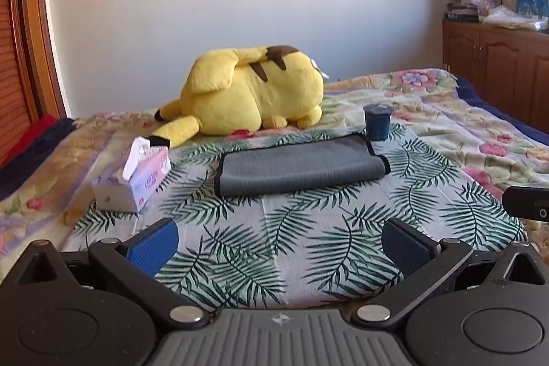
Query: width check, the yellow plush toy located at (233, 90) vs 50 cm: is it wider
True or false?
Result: false
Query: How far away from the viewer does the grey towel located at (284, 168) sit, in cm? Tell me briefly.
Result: The camera is 55.8 cm from the grey towel located at (284, 168).
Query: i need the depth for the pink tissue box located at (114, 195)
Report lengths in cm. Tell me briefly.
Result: About 46.1 cm from the camera.
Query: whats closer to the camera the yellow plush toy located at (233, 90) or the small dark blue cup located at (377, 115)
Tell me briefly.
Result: The small dark blue cup is closer to the camera.
